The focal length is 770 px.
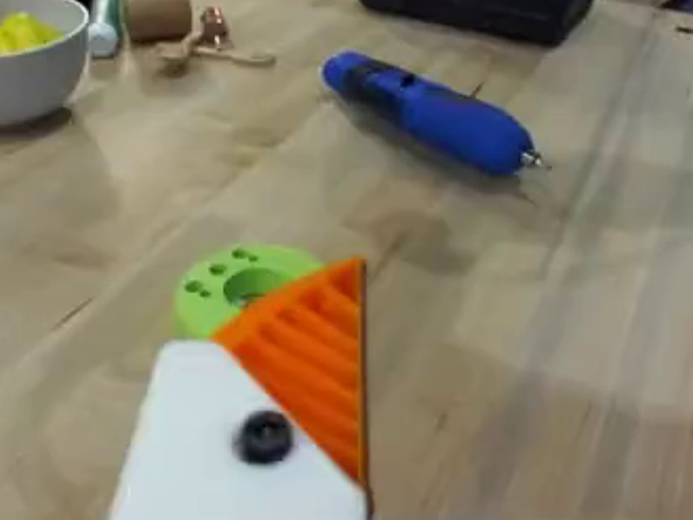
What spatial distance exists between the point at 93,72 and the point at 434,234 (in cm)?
37.4

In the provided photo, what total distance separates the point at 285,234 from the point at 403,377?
0.143m

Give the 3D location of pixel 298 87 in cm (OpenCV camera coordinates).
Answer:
(-4.3, -15.3, 67.8)

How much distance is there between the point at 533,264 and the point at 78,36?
1.233 feet

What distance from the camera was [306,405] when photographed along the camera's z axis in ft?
0.488

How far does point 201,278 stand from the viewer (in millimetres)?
423

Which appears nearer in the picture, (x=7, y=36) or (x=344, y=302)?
(x=344, y=302)

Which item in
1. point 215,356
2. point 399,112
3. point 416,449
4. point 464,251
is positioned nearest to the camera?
point 215,356

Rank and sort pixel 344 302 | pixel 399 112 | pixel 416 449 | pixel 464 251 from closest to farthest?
pixel 344 302
pixel 416 449
pixel 464 251
pixel 399 112

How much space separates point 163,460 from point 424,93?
488 mm

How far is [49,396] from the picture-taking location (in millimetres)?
377

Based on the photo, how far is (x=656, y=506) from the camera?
13.21 inches

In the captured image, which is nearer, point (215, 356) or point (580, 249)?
point (215, 356)

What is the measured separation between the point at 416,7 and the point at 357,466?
0.747 meters

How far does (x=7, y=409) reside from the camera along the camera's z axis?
1.216ft

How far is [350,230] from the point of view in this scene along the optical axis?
501 mm

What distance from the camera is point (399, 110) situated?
59.3cm

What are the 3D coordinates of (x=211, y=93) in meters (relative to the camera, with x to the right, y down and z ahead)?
(-0.116, -0.143, 0.661)

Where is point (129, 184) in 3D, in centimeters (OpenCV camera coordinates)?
(-15.1, -5.3, 53.9)

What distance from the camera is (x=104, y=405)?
375mm

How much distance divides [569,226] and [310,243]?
17.5cm

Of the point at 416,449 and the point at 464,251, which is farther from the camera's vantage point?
the point at 464,251

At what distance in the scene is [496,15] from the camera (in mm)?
775
